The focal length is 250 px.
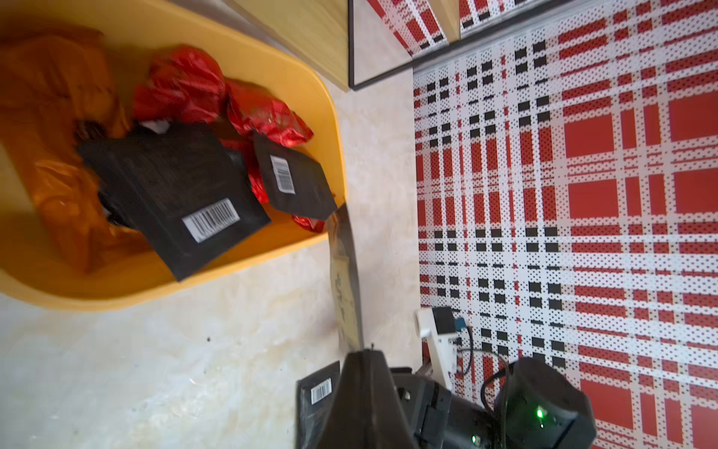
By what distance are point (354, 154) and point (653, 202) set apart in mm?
525

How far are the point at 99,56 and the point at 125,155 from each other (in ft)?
0.20

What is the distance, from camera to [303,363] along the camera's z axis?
12.25 inches

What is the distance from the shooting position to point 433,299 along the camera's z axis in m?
0.66

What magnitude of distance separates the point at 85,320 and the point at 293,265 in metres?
0.17

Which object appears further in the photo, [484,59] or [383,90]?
[484,59]

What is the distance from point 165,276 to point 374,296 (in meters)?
0.34

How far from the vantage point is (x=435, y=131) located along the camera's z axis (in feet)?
2.17

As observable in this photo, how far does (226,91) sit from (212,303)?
0.565ft

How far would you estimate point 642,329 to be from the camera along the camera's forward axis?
446mm

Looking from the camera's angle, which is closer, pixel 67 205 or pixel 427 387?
pixel 67 205

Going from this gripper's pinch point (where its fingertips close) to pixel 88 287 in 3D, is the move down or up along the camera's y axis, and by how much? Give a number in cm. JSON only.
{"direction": "up", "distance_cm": 1.8}

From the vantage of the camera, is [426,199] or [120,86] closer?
[120,86]

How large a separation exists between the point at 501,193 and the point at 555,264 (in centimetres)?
17.4

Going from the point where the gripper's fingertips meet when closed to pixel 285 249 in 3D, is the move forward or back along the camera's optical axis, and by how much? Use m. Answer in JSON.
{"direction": "forward", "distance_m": 0.122}

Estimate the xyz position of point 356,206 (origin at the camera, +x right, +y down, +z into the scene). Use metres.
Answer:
(-0.008, -0.024, 0.415)

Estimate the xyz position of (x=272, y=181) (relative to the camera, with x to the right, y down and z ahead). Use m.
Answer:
(-0.076, -0.032, 0.214)

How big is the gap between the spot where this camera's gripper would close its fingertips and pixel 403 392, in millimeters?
211

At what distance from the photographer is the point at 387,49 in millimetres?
522

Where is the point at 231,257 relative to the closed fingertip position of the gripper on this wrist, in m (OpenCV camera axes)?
(-0.097, -0.026, 0.092)

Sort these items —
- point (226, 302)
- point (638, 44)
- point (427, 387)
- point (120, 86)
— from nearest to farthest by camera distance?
point (120, 86) → point (226, 302) → point (427, 387) → point (638, 44)

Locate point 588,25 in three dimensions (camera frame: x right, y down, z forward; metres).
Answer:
(0.440, -0.358, 0.487)

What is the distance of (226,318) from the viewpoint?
0.24m

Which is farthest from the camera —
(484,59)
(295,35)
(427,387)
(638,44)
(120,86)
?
(484,59)

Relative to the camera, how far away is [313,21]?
33.4 cm

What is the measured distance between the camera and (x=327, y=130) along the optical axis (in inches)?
11.10

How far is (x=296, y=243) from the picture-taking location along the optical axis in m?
0.23
